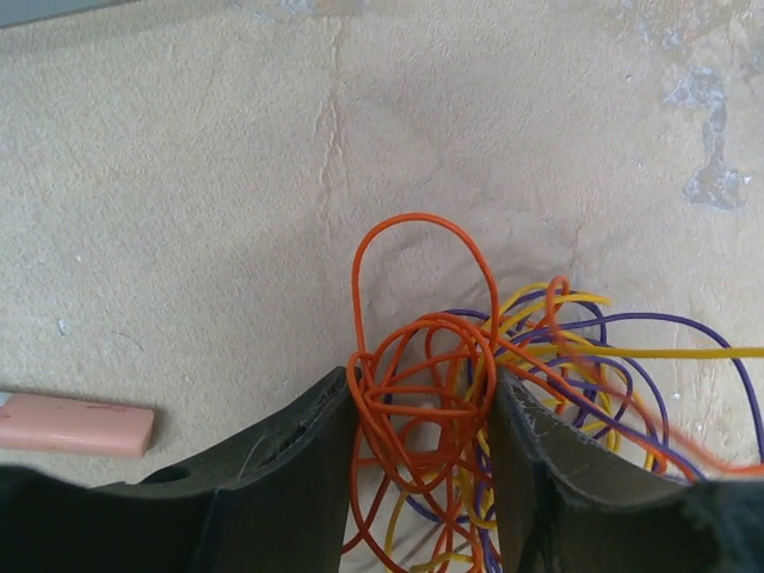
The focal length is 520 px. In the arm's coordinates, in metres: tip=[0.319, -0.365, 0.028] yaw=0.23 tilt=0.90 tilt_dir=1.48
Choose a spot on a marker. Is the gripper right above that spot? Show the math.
Marker: pixel (7, 420)
Spot straight below the gripper: (411, 372)
Gap right in the picture ≈ -0.098 m
Gap up in the picture ≈ -0.005 m
Picture right, in the arm's axes = (cos(yaw), sin(yaw)) = (cos(0.23), sin(0.23)) = (0.974, 0.228)
Picture up, in the arm's axes = (-sin(yaw), cos(yaw)) = (-0.228, 0.974)
Move = gap right · picture right + gap up · picture up = -0.098 · (0.974, 0.228) + (-0.005) · (-0.228, 0.974) = (-0.094, -0.027) m
Target = tip + move = (0.319, -0.365) + (-0.094, -0.027) = (0.225, -0.392) m
Length of the move = √((-0.094)² + (-0.027)²) = 0.098 m
Lined up (within 0.02 m)? 0.098 ≥ 0.02, so no
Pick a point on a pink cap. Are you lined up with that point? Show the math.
Pink cap: pixel (42, 424)
Spot straight below the gripper: (411, 372)
Gap right in the picture ≈ -0.092 m
Gap up in the picture ≈ -0.006 m
Picture right, in the arm's axes = (cos(yaw), sin(yaw)) = (cos(0.23), sin(0.23)) = (0.974, 0.228)
Picture up, in the arm's axes = (-sin(yaw), cos(yaw)) = (-0.228, 0.974)
Move = gap right · picture right + gap up · picture up = -0.092 · (0.974, 0.228) + (-0.006) · (-0.228, 0.974) = (-0.088, -0.027) m
Target = tip + move = (0.319, -0.365) + (-0.088, -0.027) = (0.231, -0.392) m
Length of the move = √((-0.088)² + (-0.027)²) = 0.092 m
Lined up (within 0.02 m)? 0.092 ≥ 0.02, so no
